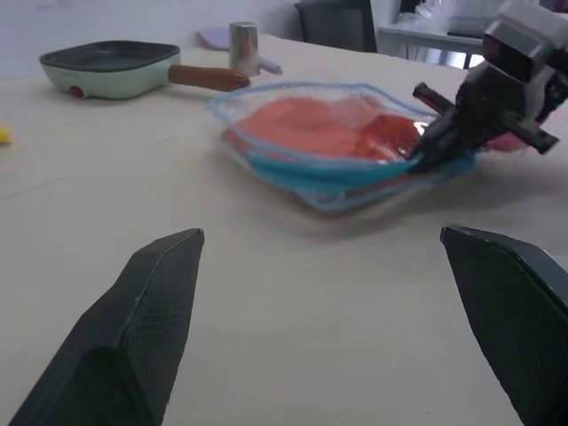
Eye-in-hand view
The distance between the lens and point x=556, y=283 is 0.063 m.
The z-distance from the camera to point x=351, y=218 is 0.272 m.
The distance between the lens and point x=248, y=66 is 0.616 m.
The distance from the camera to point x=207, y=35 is 0.828 m.
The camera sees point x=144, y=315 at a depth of 0.062 m.
